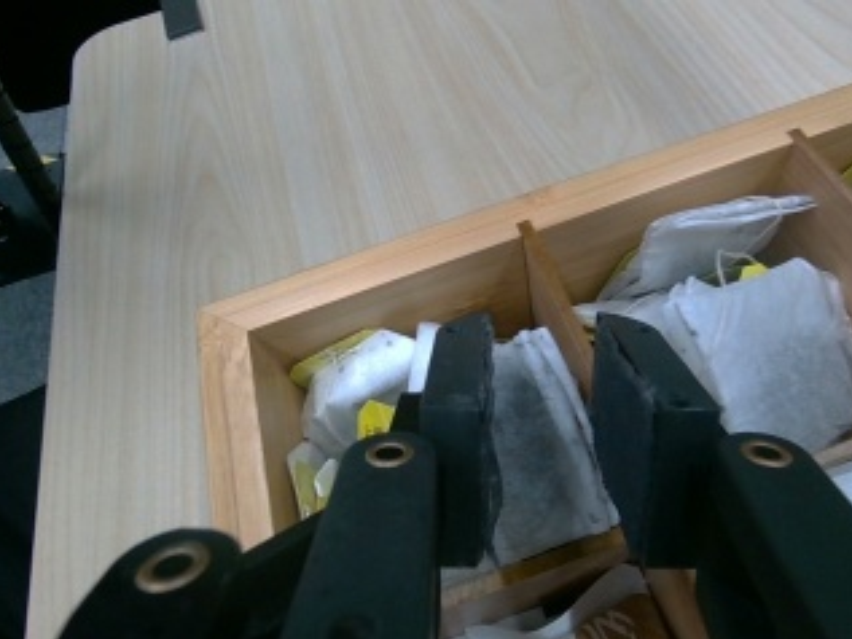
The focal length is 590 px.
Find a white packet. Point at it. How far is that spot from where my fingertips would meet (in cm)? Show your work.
Where the fingertips would meet: pixel (536, 355), depth ≈ 11.2 cm
White packet: pixel (732, 226), depth ≈ 13.4 cm
Ahead = object depth - fingertip depth = 13.4 - 11.2 = 2.2 cm
Right of the fingertips ≈ 4.7 cm
Down from the fingertips ≈ -2.8 cm
Total distance = sqrt(ahead^2 + right^2 + down^2) = sqrt(2.2^2 + 4.7^2 + (-2.8)^2) = 5.9 cm
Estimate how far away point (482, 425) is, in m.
0.074
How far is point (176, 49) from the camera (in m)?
0.325
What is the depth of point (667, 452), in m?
0.070
